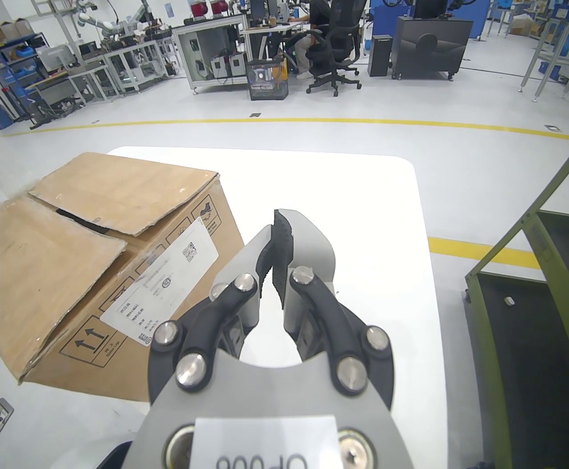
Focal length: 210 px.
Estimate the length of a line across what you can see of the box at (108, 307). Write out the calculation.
Real size ≈ 27.5 cm
Edges: (95, 394), (132, 159)
Size in the image = √((132 - 95)² + (394 - 159)²) = 238 px
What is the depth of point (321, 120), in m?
2.050
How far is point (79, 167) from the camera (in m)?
0.312
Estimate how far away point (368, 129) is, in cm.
182.5
